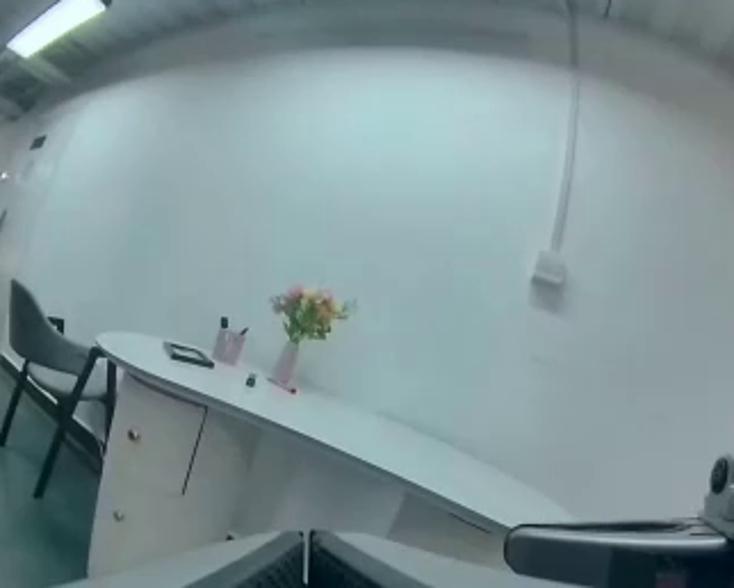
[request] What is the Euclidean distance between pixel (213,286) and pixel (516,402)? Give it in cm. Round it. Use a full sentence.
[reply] Going straight from pixel (213,286) to pixel (516,402) covers 121 centimetres.
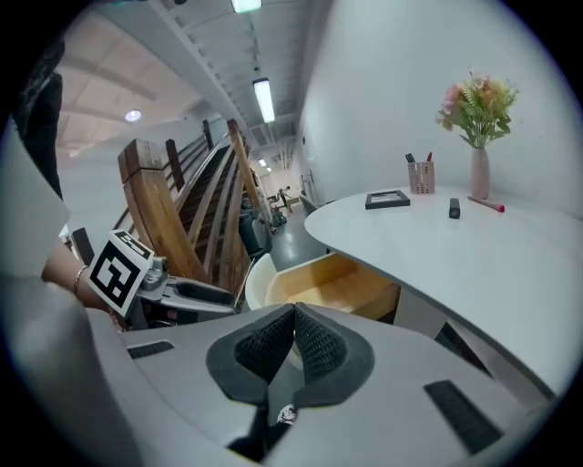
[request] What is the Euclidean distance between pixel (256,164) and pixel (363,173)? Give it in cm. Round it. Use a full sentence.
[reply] Going straight from pixel (256,164) to pixel (363,173) covers 367 centimetres.
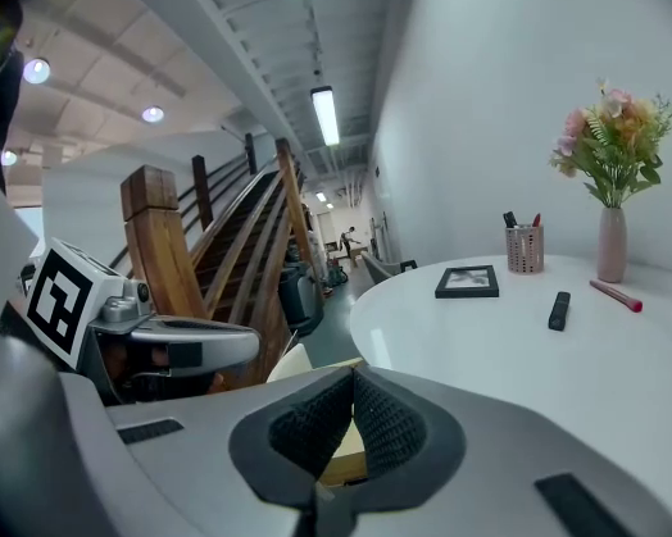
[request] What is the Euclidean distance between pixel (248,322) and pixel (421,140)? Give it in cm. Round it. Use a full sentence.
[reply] Going straight from pixel (248,322) to pixel (421,140) covers 181 centimetres.
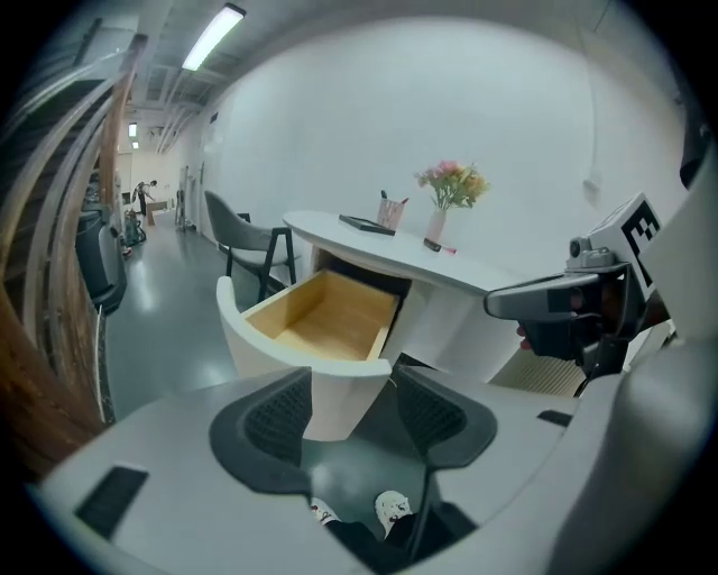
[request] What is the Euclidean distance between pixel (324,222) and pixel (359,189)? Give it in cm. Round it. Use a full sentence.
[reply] Going straight from pixel (324,222) to pixel (359,189) covers 60 centimetres.
